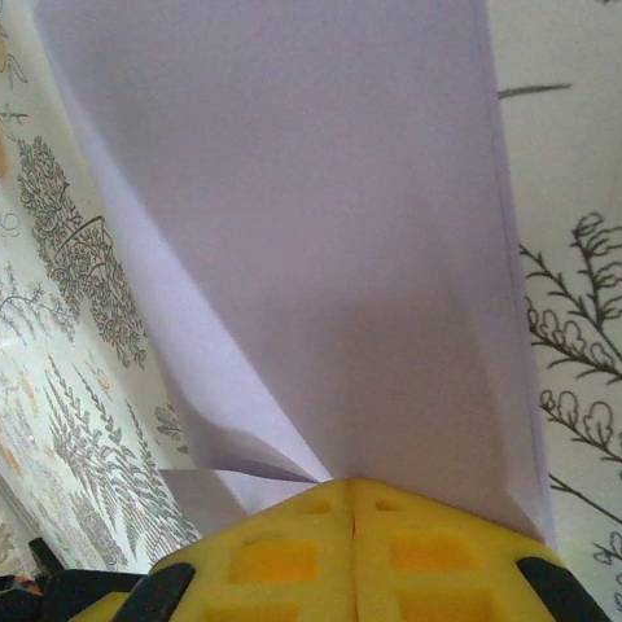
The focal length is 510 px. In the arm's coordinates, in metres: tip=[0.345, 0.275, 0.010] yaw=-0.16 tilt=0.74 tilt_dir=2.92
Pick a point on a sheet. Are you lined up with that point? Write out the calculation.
Sheet: at (318, 233)
Spot straight below the gripper: (357, 501)
Error right in the picture ≈ -0.005 m
Error up in the picture ≈ 0.050 m
Picture right, in the arm's axes = (cos(yaw), sin(yaw)) = (cos(-0.16), sin(-0.16)) = (0.987, -0.159)
Picture up, in the arm's axes = (-sin(yaw), cos(yaw)) = (0.159, 0.987)
Move = error right * picture right + error up * picture up = -0.005 * (0.987, -0.159) + 0.050 * (0.159, 0.987) = (0.003, 0.050) m
Target = tip + move = (0.345, 0.275) + (0.003, 0.050) = (0.348, 0.325) m
Distance to move = sqrt(0.003^2 + 0.050^2) = 0.050 m
Lined up (within 0.02 m)? 0.050 >= 0.02, so no
